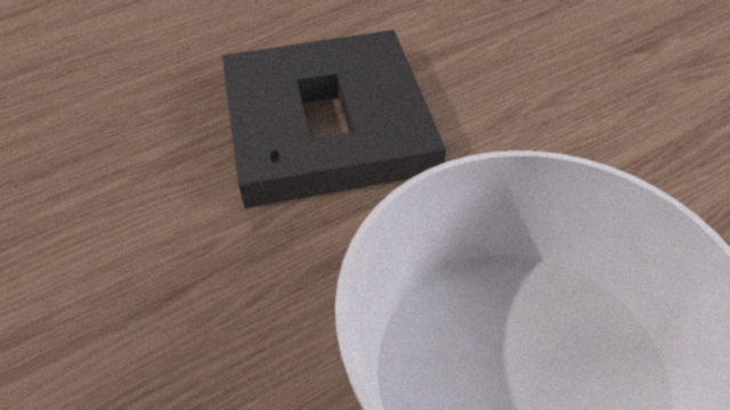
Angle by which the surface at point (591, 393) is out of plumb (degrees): 90°
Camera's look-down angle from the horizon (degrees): 50°
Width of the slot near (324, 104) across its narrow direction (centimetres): 2.4 cm
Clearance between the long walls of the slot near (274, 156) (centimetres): 0.5 cm
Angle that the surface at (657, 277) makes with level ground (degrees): 77°
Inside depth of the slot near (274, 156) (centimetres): 0.3 cm
